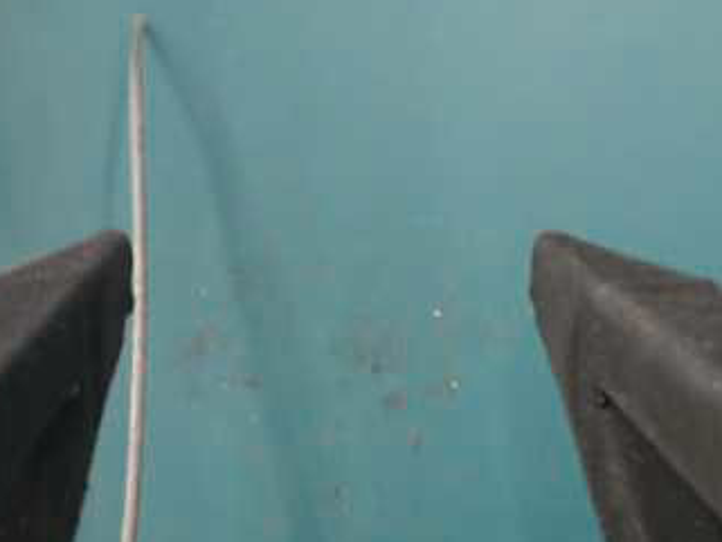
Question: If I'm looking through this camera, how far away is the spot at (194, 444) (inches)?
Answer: 10.0 in.

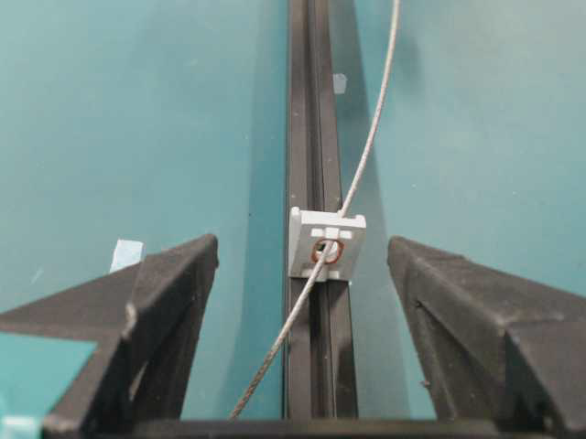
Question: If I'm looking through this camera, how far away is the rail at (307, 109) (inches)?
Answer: 9.8 in.

